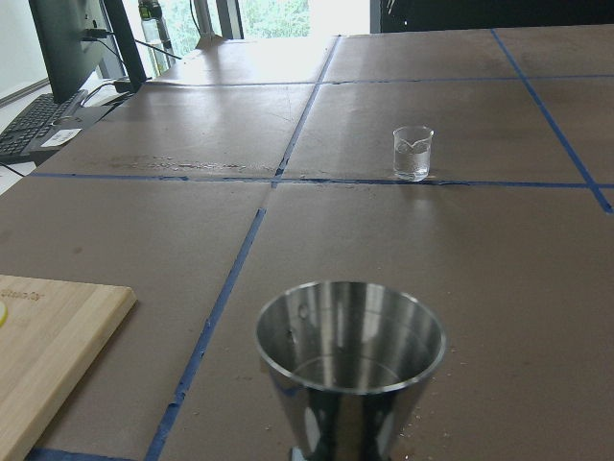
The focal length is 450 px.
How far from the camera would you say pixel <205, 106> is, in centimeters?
87.6 centimeters
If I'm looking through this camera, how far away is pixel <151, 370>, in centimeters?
37.4 centimeters
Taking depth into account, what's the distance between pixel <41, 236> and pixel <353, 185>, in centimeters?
39.6 centimeters
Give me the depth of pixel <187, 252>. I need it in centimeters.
50.0 centimeters
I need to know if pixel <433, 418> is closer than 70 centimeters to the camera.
yep
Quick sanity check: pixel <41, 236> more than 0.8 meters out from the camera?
nope
